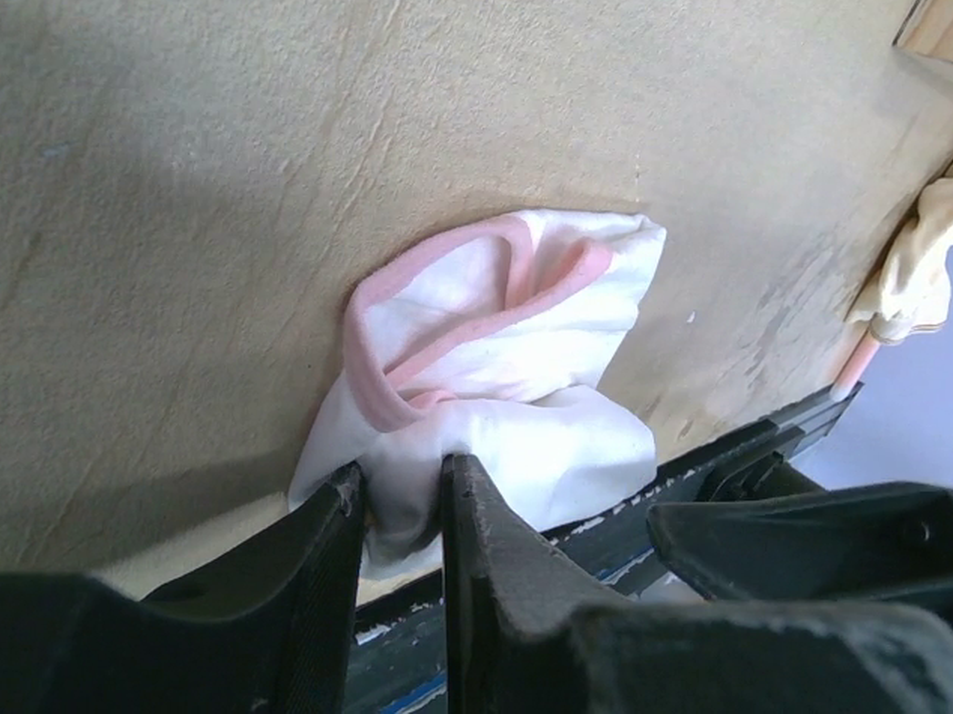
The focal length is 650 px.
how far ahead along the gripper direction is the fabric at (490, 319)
Approximately 2.3 cm.
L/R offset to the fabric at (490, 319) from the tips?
1.7 cm right.
